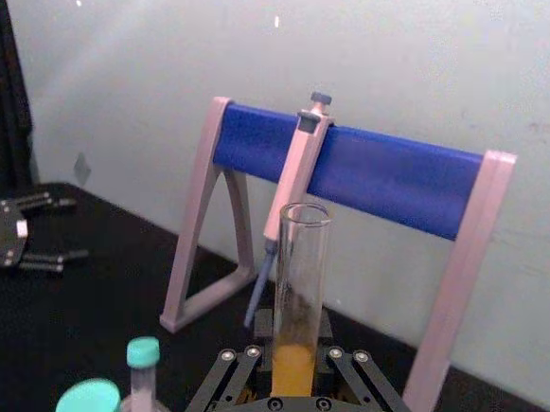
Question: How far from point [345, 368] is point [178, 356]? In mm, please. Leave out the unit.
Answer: 333

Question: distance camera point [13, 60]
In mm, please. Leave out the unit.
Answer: 820

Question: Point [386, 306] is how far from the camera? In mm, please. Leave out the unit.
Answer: 478

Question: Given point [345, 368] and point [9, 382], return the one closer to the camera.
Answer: point [345, 368]

